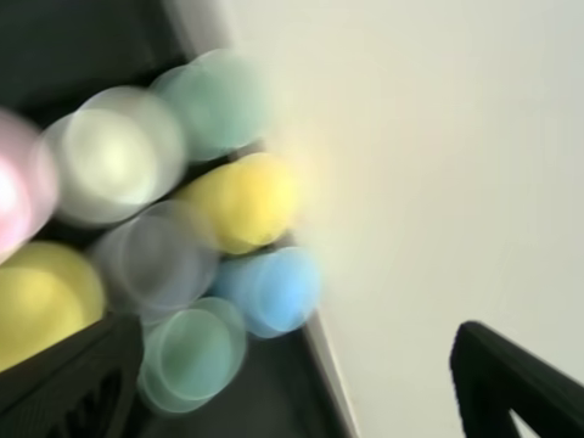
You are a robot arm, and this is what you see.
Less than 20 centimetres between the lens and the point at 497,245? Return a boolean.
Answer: false
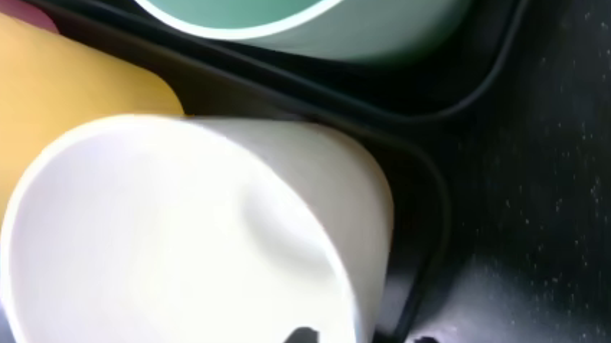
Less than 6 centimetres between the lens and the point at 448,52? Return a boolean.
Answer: false
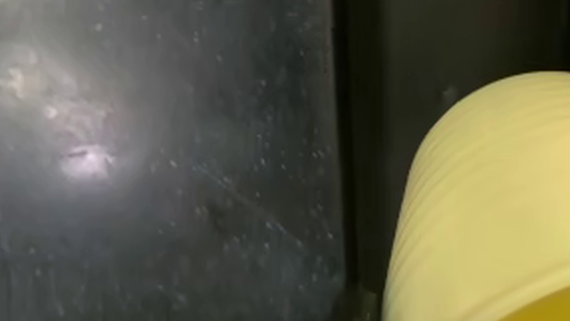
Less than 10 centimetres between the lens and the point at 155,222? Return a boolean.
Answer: false
